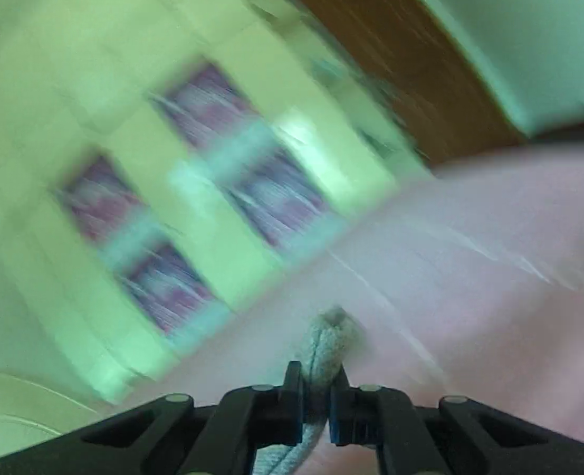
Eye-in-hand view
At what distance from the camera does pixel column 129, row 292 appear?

Roughly 1.96 m.

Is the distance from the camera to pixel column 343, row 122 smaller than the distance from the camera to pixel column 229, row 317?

nope

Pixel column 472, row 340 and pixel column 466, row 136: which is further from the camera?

That would be pixel column 466, row 136.

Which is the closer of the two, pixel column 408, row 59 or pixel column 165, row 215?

Pixel column 165, row 215, I think.

